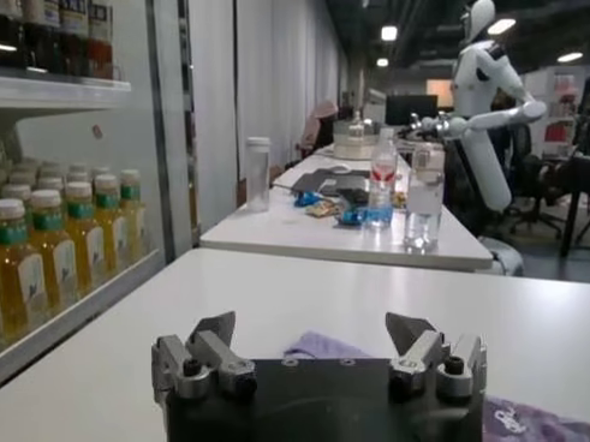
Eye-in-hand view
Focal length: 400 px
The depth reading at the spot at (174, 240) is 230 cm.
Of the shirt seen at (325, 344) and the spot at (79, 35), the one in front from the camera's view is the shirt seen at (325, 344).
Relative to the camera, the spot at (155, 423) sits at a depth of 34 cm.
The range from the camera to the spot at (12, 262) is 55 cm.
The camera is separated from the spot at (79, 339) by 46 cm.
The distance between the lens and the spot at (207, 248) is 83 cm.
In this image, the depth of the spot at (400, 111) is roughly 468 cm.
